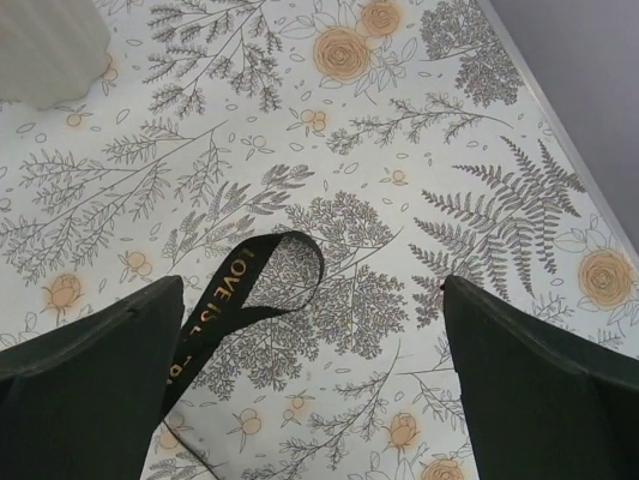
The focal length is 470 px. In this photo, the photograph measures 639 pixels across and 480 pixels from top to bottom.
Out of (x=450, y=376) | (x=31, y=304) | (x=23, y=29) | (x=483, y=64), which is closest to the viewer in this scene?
(x=23, y=29)

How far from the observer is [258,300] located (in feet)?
0.955

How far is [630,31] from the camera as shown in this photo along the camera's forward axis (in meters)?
0.286

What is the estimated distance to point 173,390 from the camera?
0.278m

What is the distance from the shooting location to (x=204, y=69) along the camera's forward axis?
305 mm

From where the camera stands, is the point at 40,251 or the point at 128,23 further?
the point at 128,23

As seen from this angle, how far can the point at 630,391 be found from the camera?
6.3 centimetres

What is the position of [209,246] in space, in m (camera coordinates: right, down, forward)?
(-0.068, 0.004, 0.291)

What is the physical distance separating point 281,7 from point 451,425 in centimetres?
29.7

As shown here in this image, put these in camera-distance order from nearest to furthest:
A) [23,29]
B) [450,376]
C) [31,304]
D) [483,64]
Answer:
[23,29], [31,304], [450,376], [483,64]

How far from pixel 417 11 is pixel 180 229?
0.741 ft

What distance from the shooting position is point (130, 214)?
0.287 metres

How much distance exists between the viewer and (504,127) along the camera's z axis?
1.079 ft

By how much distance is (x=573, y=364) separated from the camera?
81 millimetres

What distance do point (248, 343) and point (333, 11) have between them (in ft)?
0.759

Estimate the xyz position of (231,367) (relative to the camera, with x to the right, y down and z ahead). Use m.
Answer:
(-0.052, 0.076, 0.284)

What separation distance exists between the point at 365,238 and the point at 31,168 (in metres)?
0.211

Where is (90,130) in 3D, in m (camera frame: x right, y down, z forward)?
(-0.143, -0.069, 0.290)

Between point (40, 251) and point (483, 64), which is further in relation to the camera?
point (483, 64)

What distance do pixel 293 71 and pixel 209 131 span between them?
0.229ft

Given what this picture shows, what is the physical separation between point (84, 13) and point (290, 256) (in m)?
0.179

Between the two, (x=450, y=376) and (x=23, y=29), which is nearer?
(x=23, y=29)

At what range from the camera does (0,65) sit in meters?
0.229
